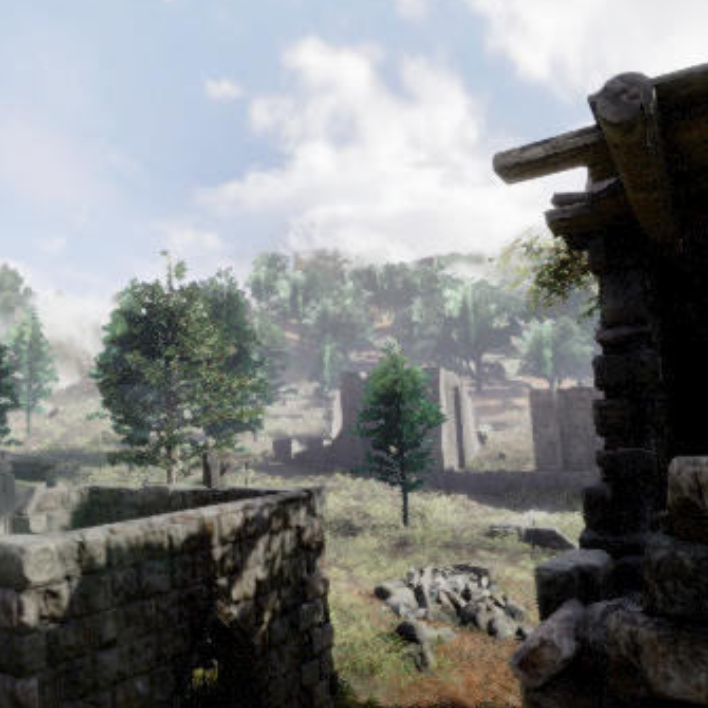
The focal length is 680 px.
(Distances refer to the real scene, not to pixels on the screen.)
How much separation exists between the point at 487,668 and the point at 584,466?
23589 mm

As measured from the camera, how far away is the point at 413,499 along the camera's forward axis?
1375 inches

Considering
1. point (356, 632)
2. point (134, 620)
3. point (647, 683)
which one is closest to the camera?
point (647, 683)

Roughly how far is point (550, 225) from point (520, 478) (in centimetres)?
3321

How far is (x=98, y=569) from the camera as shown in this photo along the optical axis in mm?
7118

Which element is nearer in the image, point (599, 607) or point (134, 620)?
point (599, 607)

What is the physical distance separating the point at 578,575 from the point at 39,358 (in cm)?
6366

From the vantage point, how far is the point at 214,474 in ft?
51.6

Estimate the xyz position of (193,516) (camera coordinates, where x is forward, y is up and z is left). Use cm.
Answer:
(864, -215, 213)

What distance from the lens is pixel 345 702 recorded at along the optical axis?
44.1ft

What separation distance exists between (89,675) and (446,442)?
34.9 meters

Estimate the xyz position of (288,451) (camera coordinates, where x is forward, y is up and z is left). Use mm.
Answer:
(43006, -6231, 4380)

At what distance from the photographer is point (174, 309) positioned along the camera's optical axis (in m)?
24.6

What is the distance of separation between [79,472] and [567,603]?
41986 mm

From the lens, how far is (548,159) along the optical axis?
5.24 m

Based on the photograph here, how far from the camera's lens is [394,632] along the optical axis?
17679 mm

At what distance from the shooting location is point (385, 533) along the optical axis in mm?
28341

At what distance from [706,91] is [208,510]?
7.06 metres

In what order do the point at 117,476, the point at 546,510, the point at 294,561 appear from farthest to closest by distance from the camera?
the point at 117,476 → the point at 546,510 → the point at 294,561

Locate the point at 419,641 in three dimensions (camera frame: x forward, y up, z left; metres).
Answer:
(16.78, -6.93, -1.45)

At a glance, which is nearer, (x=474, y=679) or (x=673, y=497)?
(x=673, y=497)

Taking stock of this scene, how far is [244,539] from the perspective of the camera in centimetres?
949

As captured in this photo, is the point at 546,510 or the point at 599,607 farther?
the point at 546,510
